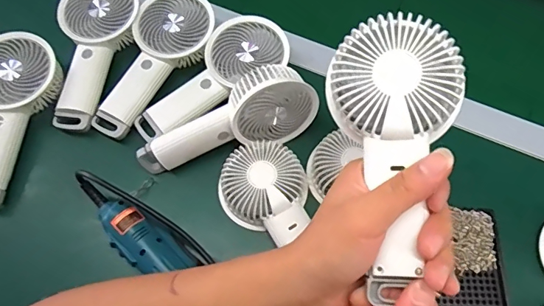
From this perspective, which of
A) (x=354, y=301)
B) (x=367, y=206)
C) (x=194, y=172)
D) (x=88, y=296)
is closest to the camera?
(x=367, y=206)

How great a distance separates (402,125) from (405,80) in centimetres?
2.7

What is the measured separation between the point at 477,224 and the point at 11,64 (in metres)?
0.50

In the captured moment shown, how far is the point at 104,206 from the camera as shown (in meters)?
0.41

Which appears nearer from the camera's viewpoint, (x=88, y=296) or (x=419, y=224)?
(x=419, y=224)

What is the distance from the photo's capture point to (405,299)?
0.25 meters

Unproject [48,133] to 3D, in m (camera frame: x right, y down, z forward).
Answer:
(-0.238, -0.022, 0.469)

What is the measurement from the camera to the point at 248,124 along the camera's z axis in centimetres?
42.3

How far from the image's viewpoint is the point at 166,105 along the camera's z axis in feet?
1.53

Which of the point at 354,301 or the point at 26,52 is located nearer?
the point at 354,301

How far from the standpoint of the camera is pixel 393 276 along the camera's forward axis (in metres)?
0.26

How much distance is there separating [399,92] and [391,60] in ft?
0.07

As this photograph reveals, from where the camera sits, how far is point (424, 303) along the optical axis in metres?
0.25

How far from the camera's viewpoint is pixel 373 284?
26.5cm

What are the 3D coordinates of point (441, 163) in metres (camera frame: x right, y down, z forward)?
(0.094, 0.006, 0.234)

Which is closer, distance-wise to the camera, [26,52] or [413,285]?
[413,285]

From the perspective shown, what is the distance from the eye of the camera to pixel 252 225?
1.390ft

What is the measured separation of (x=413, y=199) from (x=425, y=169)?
18 millimetres

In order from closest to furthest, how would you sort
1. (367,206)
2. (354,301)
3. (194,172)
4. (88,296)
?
(367,206) < (354,301) < (88,296) < (194,172)

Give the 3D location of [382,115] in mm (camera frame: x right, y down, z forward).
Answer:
(67, -23, 255)

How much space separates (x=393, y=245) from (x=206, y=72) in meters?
0.30

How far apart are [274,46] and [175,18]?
118mm

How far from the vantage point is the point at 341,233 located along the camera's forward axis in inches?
9.83
